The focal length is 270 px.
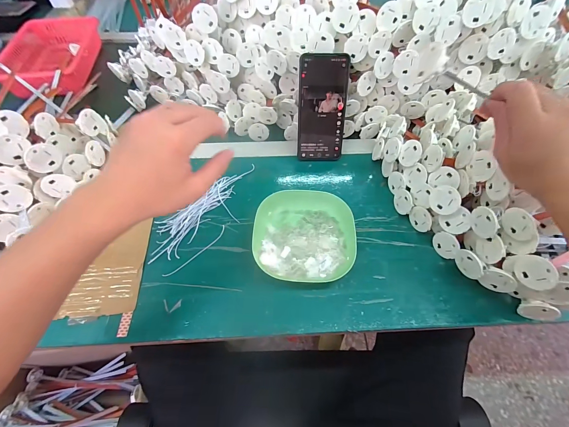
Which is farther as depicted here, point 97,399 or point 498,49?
point 97,399

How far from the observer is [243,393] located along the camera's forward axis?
20.89 inches

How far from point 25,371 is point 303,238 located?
934 mm

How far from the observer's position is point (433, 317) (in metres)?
0.35

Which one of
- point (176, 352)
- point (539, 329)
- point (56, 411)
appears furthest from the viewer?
point (539, 329)

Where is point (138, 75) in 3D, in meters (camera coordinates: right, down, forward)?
(-0.287, -0.272, 0.532)

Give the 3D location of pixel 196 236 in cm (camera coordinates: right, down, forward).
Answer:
(-13.2, 3.4, 40.5)

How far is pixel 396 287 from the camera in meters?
0.37

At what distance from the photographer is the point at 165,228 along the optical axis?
16.10 inches

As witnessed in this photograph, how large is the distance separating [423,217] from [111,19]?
0.94 metres

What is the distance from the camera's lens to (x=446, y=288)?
0.37 meters

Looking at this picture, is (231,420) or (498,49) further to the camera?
(231,420)

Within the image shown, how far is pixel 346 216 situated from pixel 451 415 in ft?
1.20

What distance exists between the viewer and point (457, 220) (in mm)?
366

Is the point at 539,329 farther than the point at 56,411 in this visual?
Yes

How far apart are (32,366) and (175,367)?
2.111ft

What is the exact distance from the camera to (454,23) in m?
0.37

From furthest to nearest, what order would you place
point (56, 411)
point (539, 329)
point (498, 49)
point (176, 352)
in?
point (539, 329)
point (56, 411)
point (176, 352)
point (498, 49)

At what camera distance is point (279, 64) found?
0.44 m

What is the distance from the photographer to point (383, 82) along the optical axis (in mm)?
473

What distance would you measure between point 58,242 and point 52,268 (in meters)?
0.02

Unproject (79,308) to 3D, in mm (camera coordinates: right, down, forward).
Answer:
(-265, 123, 349)

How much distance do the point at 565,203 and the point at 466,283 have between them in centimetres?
15.4
